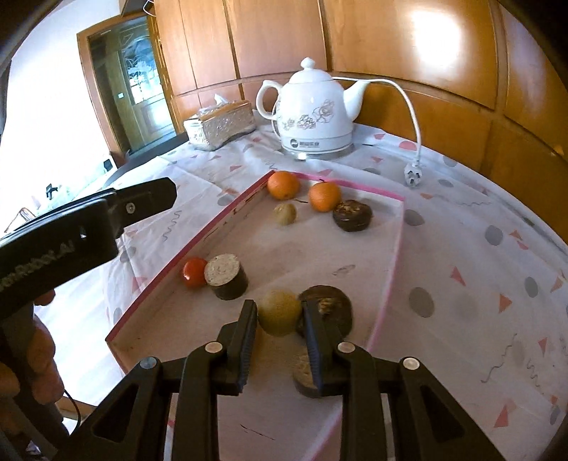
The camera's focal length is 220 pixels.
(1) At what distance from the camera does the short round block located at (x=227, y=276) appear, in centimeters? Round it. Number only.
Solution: 18
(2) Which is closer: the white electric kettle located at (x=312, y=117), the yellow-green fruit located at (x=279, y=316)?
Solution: yellow-green fruit
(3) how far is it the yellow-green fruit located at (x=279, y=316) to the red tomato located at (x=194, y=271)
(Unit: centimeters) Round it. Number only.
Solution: 12
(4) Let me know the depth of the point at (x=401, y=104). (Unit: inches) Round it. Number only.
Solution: 13
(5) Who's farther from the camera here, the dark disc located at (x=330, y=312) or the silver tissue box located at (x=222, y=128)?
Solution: silver tissue box
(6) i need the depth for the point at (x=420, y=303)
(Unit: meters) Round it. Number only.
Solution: 0.16
